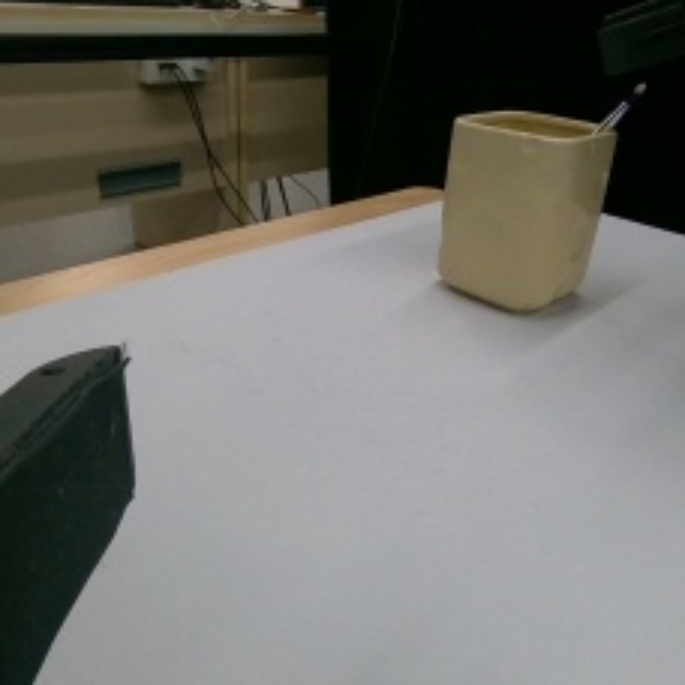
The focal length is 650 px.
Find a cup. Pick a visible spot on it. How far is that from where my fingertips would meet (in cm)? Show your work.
Where the fingertips would meet: pixel (402, 380), depth ≈ 11.4 cm
Cup: pixel (530, 160), depth ≈ 36.4 cm
Forward = object depth − fingertip depth = 36.4 − 11.4 = 25.0 cm
Right of the fingertips ≈ 9.3 cm
Down from the fingertips ≈ -10.6 cm
Straight-line distance = √(forward² + right² + down²) = √(25.0² + 9.3² + (-10.6)²) = 28.7 cm
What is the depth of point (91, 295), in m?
0.406
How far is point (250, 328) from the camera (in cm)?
37.6
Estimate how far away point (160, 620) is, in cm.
20.1
